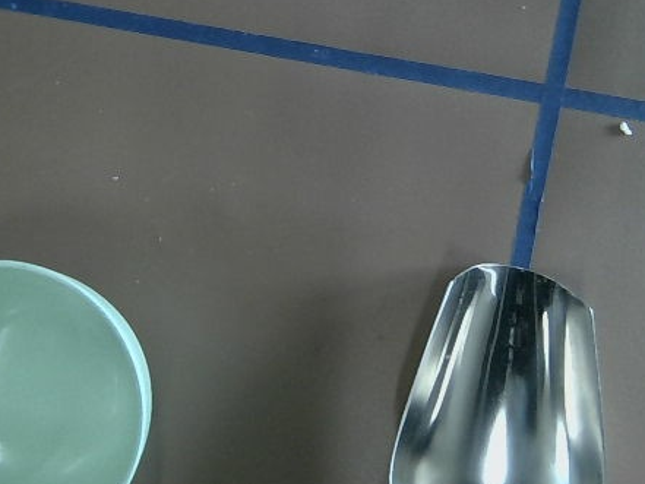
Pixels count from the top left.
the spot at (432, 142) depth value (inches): 13
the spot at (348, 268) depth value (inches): 14
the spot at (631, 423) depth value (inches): 13
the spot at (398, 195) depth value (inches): 14
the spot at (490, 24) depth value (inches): 13
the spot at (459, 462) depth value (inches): 13
